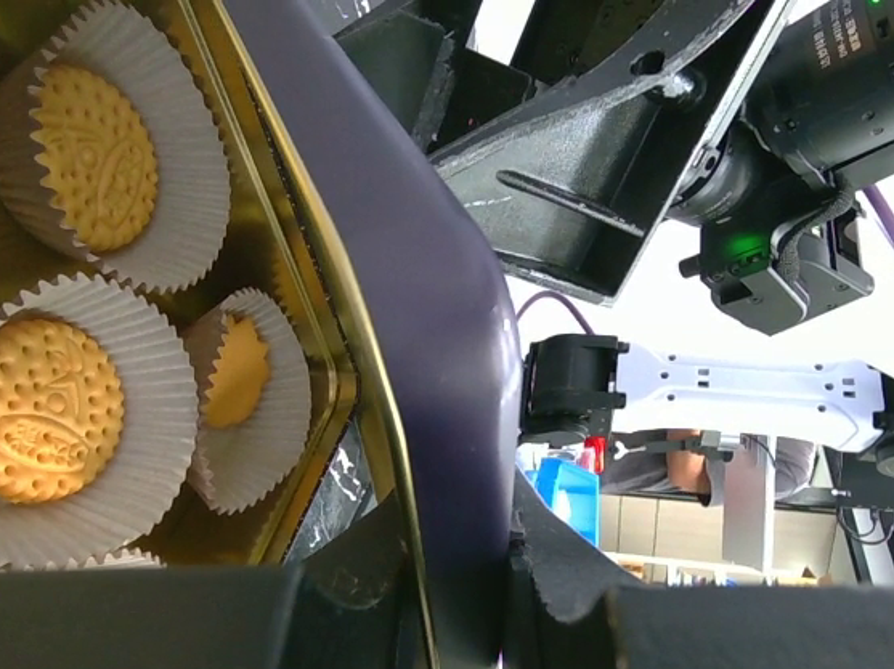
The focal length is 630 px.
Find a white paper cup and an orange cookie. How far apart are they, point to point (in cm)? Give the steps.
White paper cup: at (108, 39), depth ~ 17.2 cm
Orange cookie: at (44, 409), depth ~ 15.8 cm
Gap across the image ~ 10.3 cm
Depth gap = 17.2 - 15.8 = 1.4 cm
Straight-line distance = sqrt(gap across the image**2 + depth gap**2) = sqrt(10.3**2 + 1.4**2) = 10.4 cm
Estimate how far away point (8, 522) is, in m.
0.155
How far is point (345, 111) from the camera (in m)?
0.073
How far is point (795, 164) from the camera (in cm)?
24.3
